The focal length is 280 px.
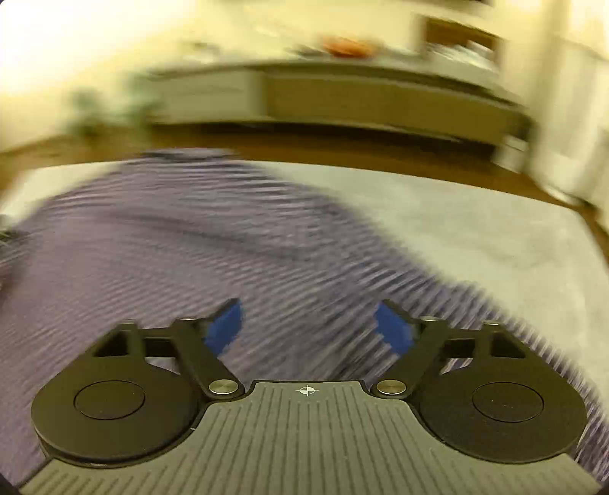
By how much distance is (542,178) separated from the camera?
106.2 cm

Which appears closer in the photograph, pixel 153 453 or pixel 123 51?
pixel 153 453

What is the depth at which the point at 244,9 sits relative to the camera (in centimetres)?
104.7

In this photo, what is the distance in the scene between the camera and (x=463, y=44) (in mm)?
974

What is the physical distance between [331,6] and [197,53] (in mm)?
788

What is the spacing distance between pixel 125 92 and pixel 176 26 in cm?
64.6

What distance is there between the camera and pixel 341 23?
1057 mm

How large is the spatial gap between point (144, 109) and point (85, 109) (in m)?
0.760

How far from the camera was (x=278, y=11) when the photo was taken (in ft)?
3.427

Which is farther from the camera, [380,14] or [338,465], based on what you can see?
[380,14]

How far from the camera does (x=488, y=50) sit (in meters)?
0.943

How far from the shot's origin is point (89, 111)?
1525 millimetres

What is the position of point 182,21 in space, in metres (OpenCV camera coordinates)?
(-0.728, -1.295, 1.093)

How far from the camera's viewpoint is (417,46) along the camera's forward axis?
1.058m

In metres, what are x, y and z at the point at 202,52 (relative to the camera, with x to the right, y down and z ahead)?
(-0.612, -1.121, 1.240)

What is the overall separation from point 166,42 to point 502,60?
1866mm
